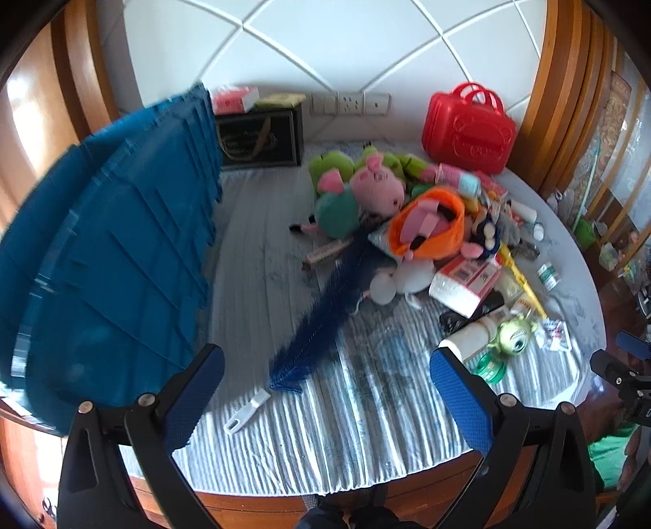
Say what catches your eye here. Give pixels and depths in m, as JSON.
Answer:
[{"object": "pink pig plush", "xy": [378, 187], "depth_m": 0.385}, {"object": "pink box", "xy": [464, 280], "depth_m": 0.352}, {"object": "round counter", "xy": [366, 427], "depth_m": 0.300}, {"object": "red case", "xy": [467, 130], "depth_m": 0.553}, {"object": "dark blue feather duster", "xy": [325, 301], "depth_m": 0.413}, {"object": "orange cloth bag", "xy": [431, 227], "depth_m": 0.326}]

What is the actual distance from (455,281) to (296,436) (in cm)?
32.7

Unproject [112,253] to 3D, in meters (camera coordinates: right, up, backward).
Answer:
(-0.168, 0.017, -0.144)

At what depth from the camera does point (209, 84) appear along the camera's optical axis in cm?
53.4

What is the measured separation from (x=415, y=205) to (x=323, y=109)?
21.57 inches

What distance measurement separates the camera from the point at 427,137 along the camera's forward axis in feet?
2.186

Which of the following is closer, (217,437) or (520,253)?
(217,437)

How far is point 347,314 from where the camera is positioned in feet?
1.318

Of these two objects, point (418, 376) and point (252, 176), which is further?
point (252, 176)

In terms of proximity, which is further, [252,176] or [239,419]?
[252,176]

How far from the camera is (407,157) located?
1.526 feet

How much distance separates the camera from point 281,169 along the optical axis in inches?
25.38

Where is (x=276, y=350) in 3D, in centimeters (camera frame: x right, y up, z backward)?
(-7.3, -11.5, -36.4)

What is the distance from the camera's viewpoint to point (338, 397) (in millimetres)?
326

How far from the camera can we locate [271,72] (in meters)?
0.549

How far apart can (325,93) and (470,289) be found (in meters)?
0.693

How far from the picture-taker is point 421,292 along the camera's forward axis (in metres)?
0.430

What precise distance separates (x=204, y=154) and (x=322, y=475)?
0.534 m
